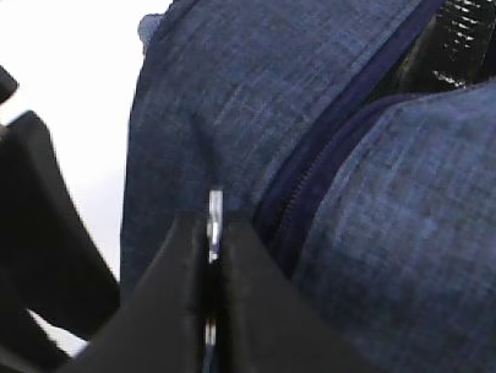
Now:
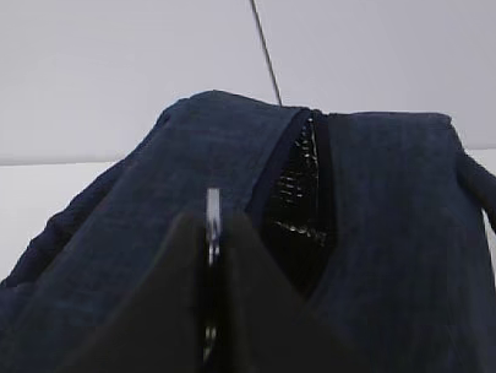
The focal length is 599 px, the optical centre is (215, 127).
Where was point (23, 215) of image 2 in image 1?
hidden
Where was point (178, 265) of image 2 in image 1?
on the gripper
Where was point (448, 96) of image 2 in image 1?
out of view
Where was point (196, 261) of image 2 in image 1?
on the gripper
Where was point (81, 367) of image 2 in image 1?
on the gripper
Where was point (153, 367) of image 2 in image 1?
on the gripper
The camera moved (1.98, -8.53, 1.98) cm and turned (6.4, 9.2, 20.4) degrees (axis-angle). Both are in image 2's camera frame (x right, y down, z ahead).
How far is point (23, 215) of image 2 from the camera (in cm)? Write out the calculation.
Same point in image 1: hidden, so can't triangulate
Estimated depth ~ 59.6 cm
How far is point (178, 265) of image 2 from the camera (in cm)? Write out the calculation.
Same point in image 1: it moves with the camera, so can't triangulate
Estimated depth ~ 9.5 cm
